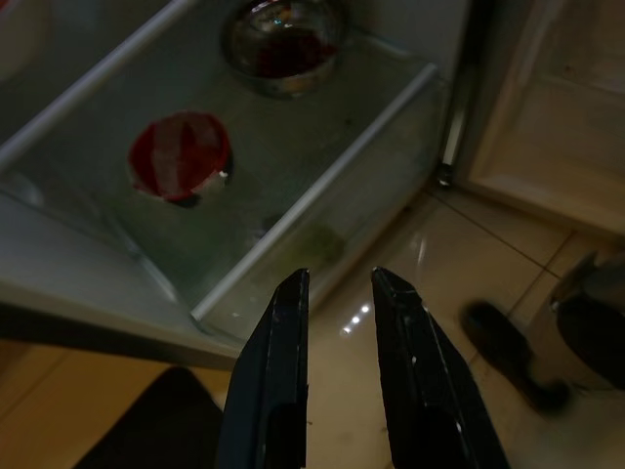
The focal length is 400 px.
Is the camera closer to the surface at column 470, row 392 than to the surface at column 329, row 73? (yes/no)
Yes.
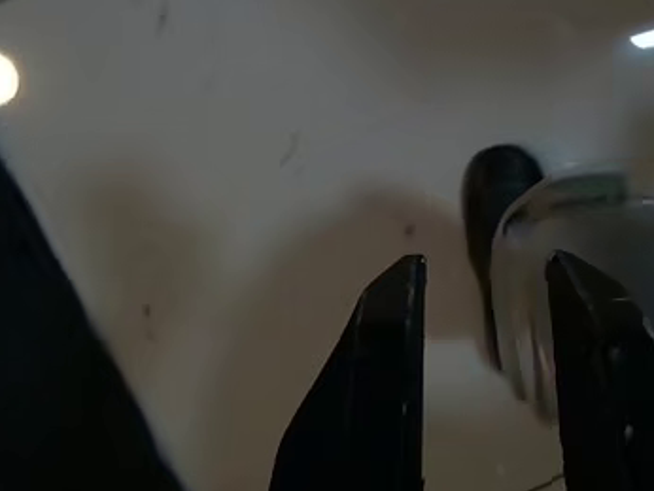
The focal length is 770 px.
Is the camera closer to the surface at column 594, row 382 than to the floor tiles seen at column 203, row 21? (yes/no)
Yes.
